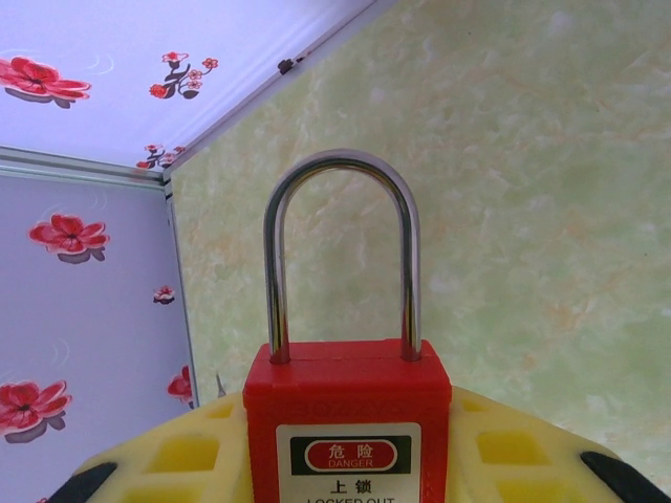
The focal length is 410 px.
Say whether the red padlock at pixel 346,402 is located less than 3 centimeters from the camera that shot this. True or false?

False.

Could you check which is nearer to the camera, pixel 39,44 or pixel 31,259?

Pixel 39,44.

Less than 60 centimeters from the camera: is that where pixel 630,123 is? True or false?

True.

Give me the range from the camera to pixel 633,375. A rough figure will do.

30 centimeters.

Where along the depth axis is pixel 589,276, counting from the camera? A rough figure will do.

32 centimeters.

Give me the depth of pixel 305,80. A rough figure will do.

53 centimeters.

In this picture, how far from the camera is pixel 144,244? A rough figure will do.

79 centimeters.

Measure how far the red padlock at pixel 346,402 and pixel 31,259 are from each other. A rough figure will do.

76 centimeters.

